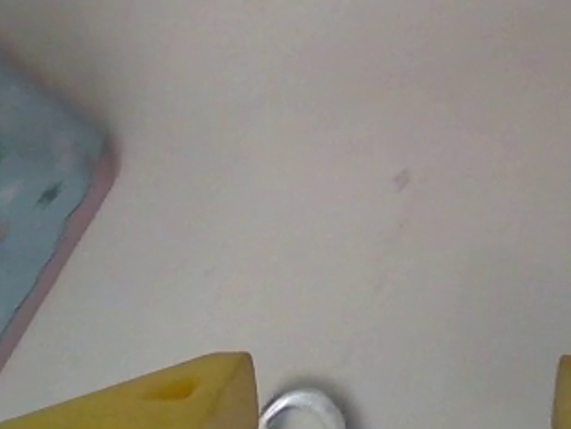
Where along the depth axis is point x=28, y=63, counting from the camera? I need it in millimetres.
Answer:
~233 mm.
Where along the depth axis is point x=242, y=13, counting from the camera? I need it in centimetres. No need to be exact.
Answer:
~20 cm.
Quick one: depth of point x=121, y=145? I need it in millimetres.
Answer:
~218 mm.
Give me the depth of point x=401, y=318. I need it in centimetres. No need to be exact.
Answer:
~18 cm.
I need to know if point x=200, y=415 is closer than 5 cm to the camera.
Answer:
Nope.
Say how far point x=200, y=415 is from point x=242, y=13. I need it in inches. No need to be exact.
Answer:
~6 in.
